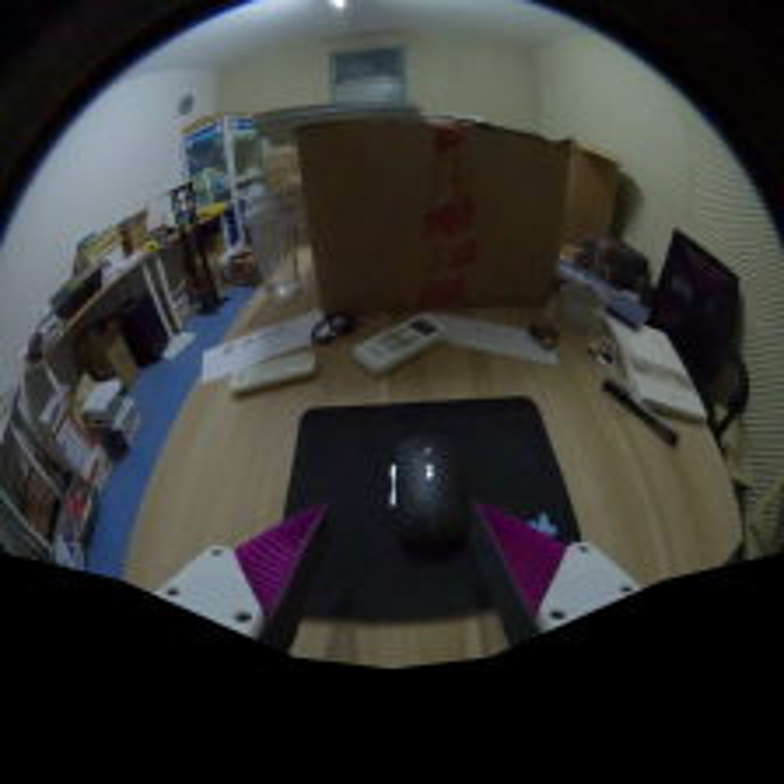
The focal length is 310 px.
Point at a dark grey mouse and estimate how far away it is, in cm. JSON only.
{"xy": [432, 481], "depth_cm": 21.8}
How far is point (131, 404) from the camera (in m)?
1.189
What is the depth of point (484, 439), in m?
0.291
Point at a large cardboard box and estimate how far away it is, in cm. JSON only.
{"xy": [400, 215], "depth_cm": 36.7}
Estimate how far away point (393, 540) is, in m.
0.223
